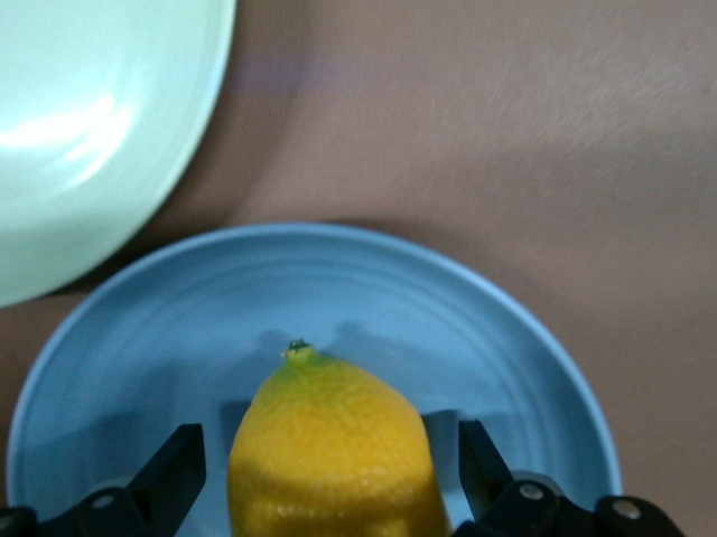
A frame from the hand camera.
the surface at (464, 140) camera distance: 0.136 m.
viewer distance to the surface at (115, 137): 0.132 m.
less depth (the surface at (118, 204) vs the surface at (453, 476)): The surface at (118, 204).
the surface at (259, 266) camera range: 0.133 m.
the surface at (285, 251) z distance from camera: 0.129 m.
the surface at (259, 266) → the surface at (86, 40) length: 0.085 m.
